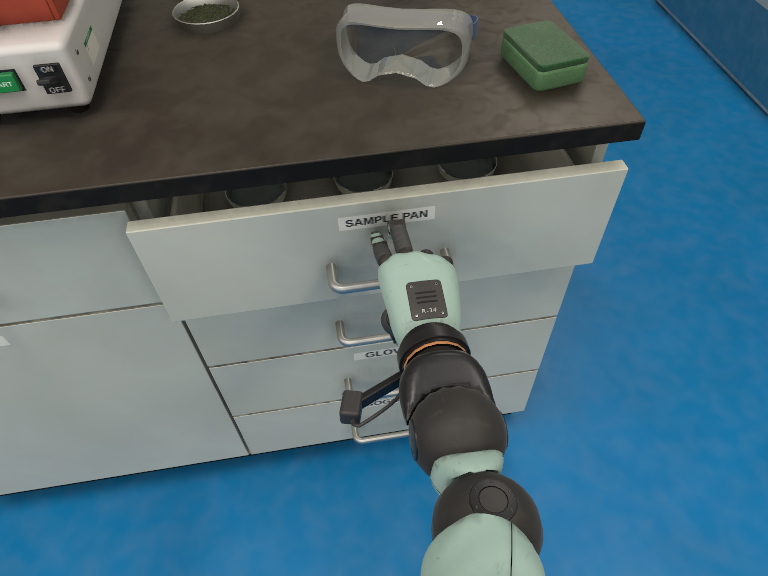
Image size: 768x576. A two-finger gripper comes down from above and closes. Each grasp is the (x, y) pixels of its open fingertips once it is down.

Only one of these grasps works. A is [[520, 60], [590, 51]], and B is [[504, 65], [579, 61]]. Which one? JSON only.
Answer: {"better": "B", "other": "finger_hits_object"}

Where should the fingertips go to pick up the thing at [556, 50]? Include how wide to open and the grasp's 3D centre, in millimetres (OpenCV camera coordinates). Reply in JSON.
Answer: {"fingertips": [[521, 82], [590, 74]], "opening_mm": 82, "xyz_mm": [197, -240, 647]}

